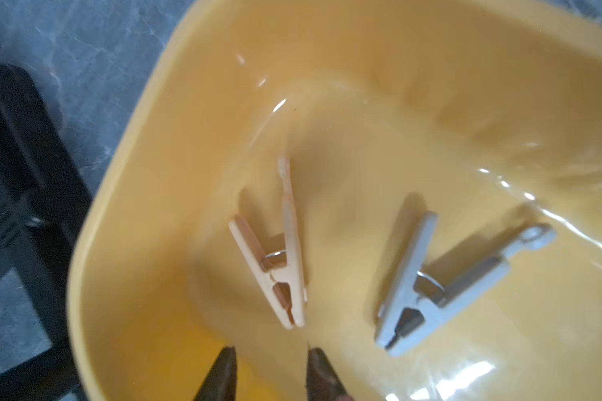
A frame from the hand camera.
Compared with the small yellow bin at column 102, row 214, is the orange-tan clothespin at column 278, row 266 on the right or the left in the picture? Return JSON. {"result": "right"}
Based on this photo, does the end effector appear left of the white clothespin at column 442, row 285? Return JSON. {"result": true}
Within the camera frame, is the small yellow bin at column 102, row 214 situated up or down from the white clothespin at column 442, row 285? Return JSON. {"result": "up"}
